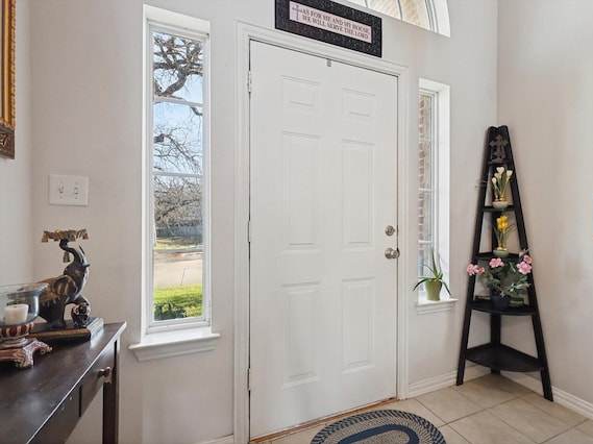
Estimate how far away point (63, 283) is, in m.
0.98
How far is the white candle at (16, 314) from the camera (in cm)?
79.4
